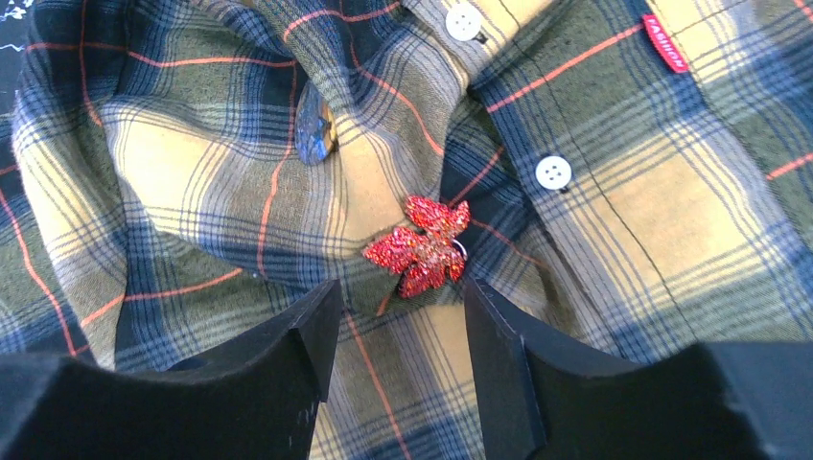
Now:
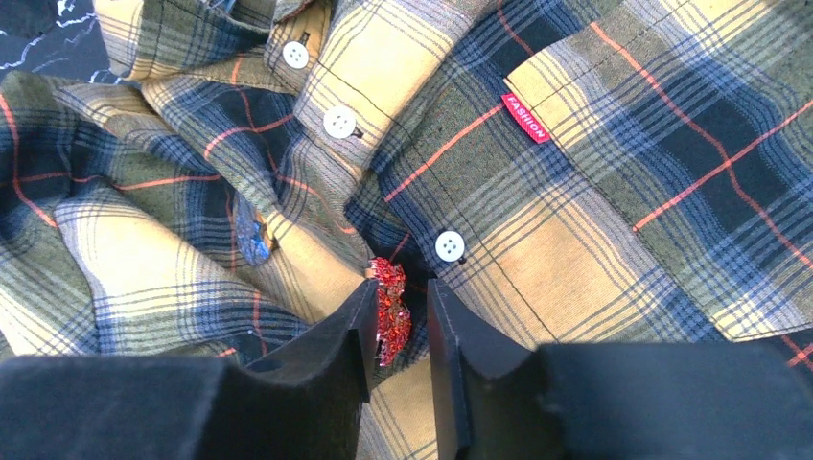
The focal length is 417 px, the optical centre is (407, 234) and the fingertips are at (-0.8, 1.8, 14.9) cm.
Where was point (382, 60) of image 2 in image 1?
out of view
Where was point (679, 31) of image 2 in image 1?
out of view
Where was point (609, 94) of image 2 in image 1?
[761, 30]
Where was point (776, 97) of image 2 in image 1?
out of view
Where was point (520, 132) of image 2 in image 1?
[655, 59]
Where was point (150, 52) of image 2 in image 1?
out of view
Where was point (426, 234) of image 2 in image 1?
[526, 156]
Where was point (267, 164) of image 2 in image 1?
[347, 60]
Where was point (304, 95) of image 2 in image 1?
out of view
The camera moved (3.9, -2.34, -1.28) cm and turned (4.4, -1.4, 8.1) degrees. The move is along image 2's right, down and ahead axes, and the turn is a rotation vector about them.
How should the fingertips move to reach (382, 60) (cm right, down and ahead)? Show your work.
Match in image 1: out of view, so can't triangulate
Depth by eye ≈ 15.8 cm
Right of the camera = (x - centre x) · depth / focal length = (382 - 407) · 15.8 / 417 = -0.9 cm
Down from the camera = (y - centre y) · depth / focal length = (60 - 234) · 15.8 / 417 = -6.6 cm
Offset = (right, down, depth) - fingertips = (-0.9, -6.6, 15.8) - (-0.8, 1.8, 14.9) = (-0.1, -8.4, 0.9) cm
Between the fingers? no
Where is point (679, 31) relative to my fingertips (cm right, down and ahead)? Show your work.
Match in image 1: out of view, so can't triangulate
Depth by eye ≈ 16.0 cm
Right of the camera ≈ 10.6 cm
Down from the camera ≈ -7.9 cm
Offset = (right, down, depth) - fingertips = (10.6, -7.9, 16.0) - (-0.8, 1.8, 14.9) = (11.4, -9.7, 1.1) cm
Between the fingers? no
